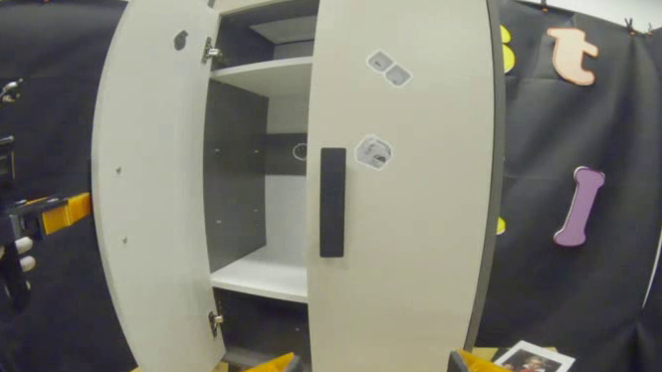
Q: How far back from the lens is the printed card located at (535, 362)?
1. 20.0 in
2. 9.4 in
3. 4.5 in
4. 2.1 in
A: 1
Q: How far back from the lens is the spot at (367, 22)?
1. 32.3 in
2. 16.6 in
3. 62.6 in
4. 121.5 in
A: 2
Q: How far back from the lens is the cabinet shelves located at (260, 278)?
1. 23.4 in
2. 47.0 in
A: 1
